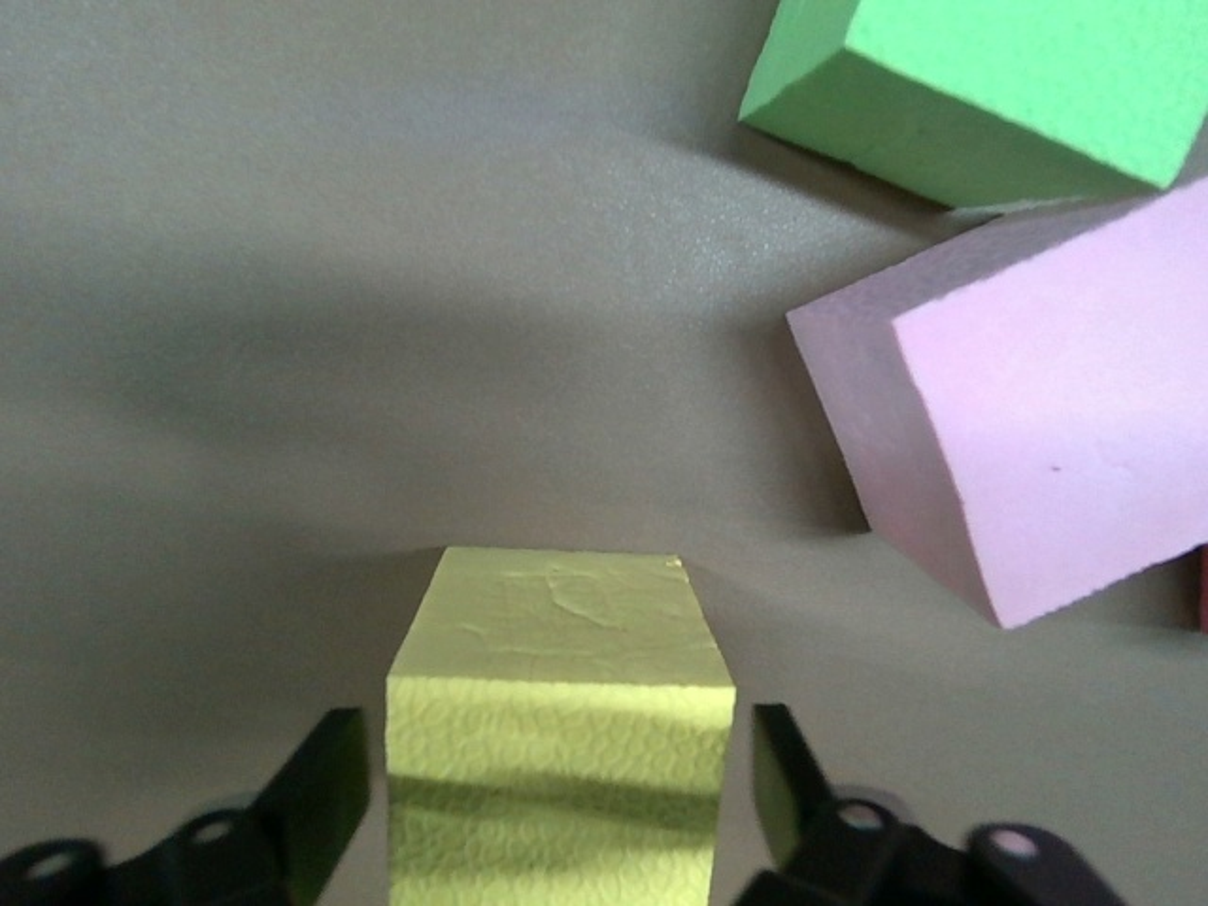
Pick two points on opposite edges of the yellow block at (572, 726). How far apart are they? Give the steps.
True span ≈ 5.7 cm
Endpoints: (385, 726), (729, 726)
Apparent span = 729 - 385 = 344 px
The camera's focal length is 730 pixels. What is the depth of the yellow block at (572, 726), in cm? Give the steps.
Depth = focal length · true span / apparent span = 730 · 5.7 / 344 = 12.1 cm
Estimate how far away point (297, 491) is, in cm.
17.5
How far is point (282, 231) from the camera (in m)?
0.161
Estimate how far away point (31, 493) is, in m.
0.171
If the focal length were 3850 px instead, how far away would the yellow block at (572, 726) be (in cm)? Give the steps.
Depth = focal length · true span / apparent span = 3850 · 5.7 / 344 = 63.8 cm
